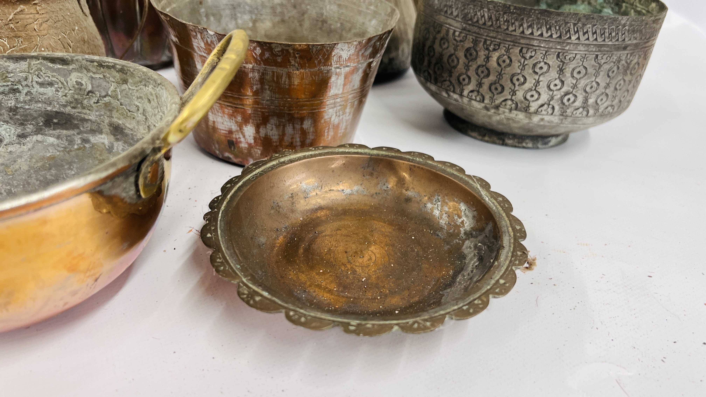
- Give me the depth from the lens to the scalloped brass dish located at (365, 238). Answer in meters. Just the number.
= 0.341
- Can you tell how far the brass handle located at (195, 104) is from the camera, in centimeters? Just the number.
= 25.3
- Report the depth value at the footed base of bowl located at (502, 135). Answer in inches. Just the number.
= 18.2
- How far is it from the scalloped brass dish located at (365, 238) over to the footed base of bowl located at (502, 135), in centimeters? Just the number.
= 17.1
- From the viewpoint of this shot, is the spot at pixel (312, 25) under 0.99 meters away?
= yes
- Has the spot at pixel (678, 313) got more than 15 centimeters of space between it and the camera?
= yes
